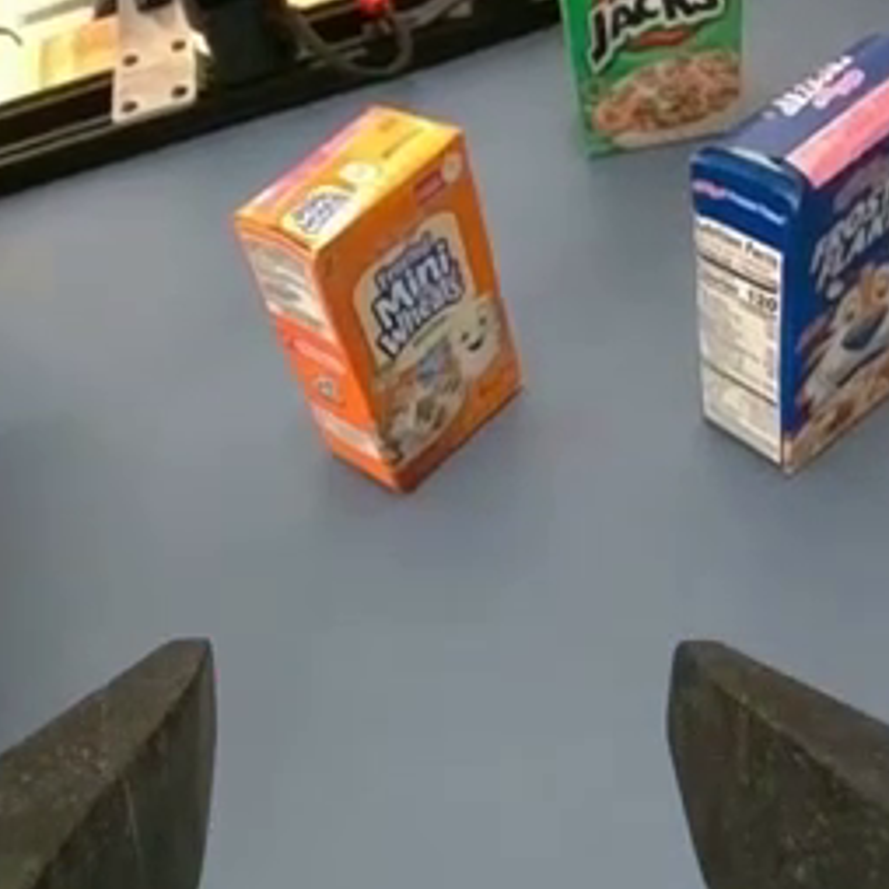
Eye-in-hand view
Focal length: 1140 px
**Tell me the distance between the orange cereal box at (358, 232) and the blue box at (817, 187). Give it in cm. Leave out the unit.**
13.5

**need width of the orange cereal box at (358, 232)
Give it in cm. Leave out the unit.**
8.1

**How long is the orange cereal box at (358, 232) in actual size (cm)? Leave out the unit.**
12.5

